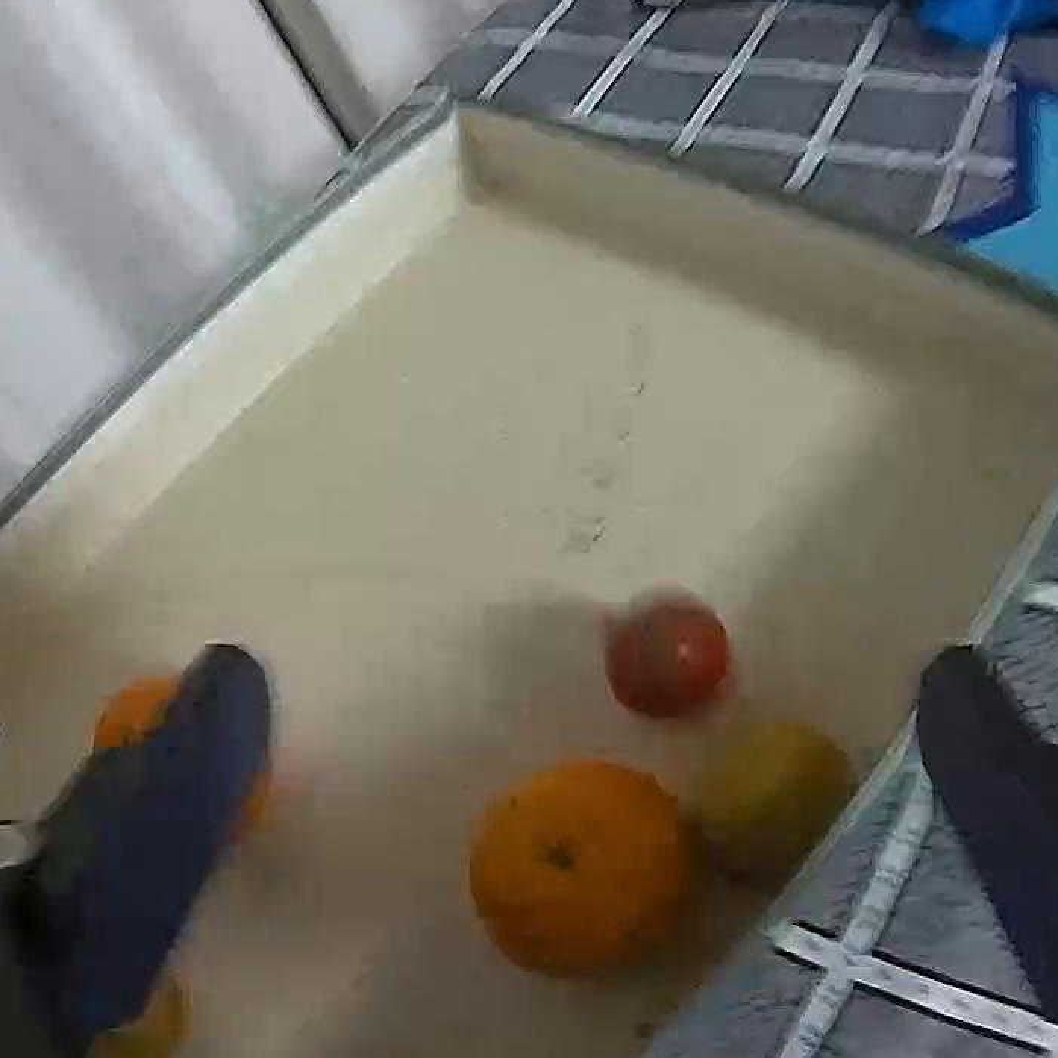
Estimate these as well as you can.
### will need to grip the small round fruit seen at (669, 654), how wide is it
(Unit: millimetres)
~22 mm

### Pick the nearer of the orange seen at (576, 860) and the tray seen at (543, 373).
the orange

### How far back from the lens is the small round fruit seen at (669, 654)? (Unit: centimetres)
~16.1 cm

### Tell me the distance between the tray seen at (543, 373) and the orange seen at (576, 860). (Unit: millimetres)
~127 mm

